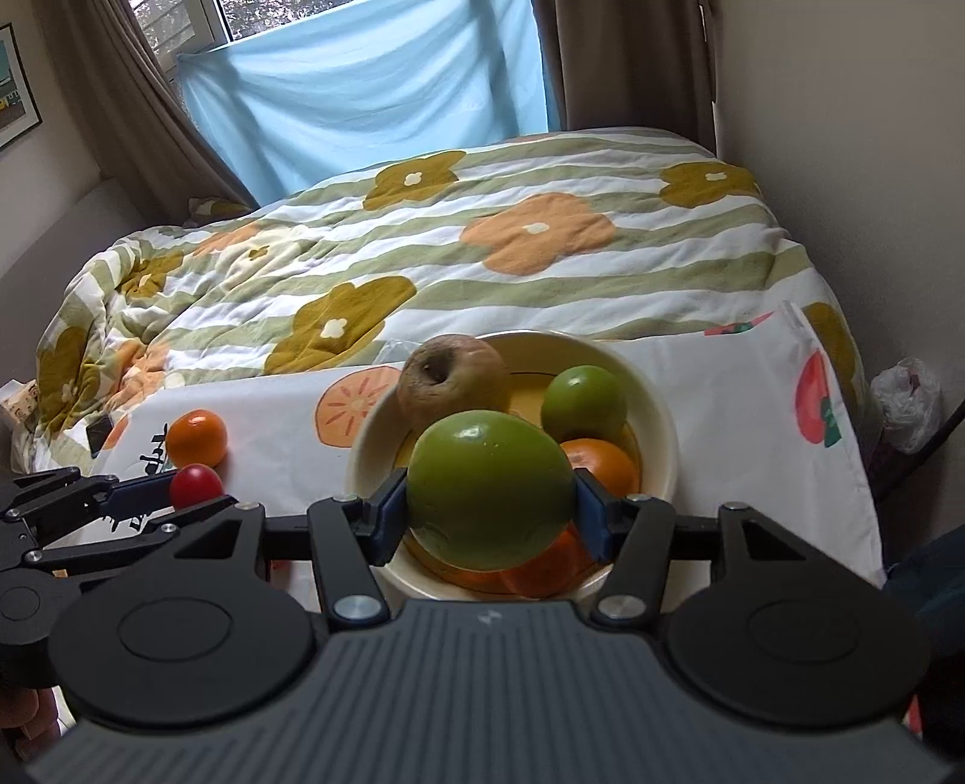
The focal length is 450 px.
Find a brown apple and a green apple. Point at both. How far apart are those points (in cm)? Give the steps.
Brown apple: pixel (453, 374), depth: about 27.0 cm
Green apple: pixel (584, 404), depth: about 25.6 cm
Difference in the image plane: about 7.8 cm
Depth difference = 27.0 - 25.6 = 1.4 cm
Straight-line distance = sqrt(difference in the image plane^2 + depth difference^2) = sqrt(7.8^2 + 1.4^2) = 7.9 cm
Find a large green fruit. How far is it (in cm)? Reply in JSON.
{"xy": [490, 485], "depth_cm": 11.4}
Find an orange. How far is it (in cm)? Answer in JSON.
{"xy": [196, 436], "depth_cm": 32.3}
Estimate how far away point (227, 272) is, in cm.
103.2
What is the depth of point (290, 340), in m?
0.80
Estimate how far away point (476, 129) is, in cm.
142.7
